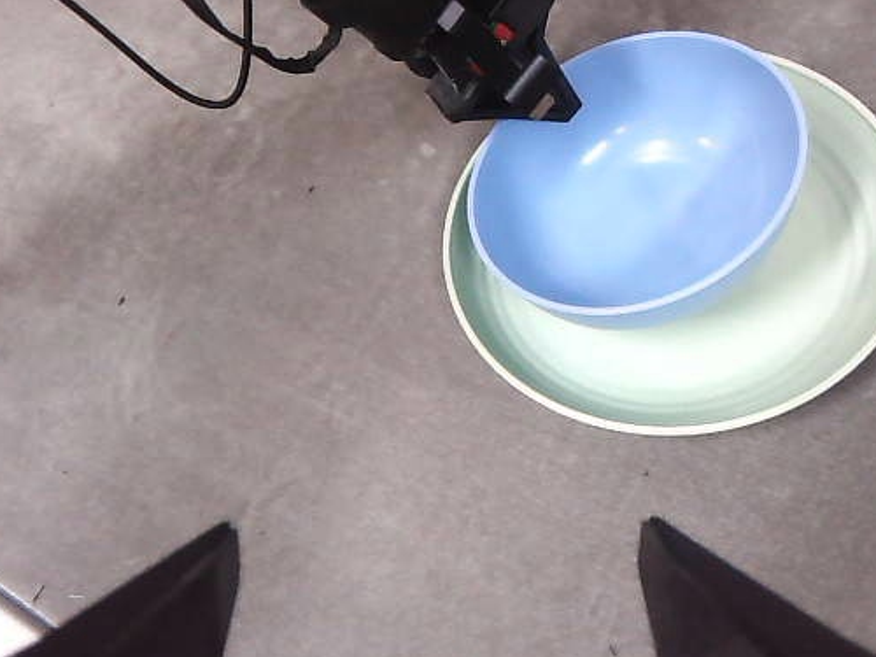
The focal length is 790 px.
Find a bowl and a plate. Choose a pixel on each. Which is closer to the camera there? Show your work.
Bowl: at (635, 176), depth ≈ 37.9 cm
Plate: at (810, 314), depth ≈ 33.2 cm
Comparison: 33.2 < 37.9
Closer to the camera: plate
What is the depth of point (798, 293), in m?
0.34
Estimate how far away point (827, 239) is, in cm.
34.5
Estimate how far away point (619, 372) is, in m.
0.34
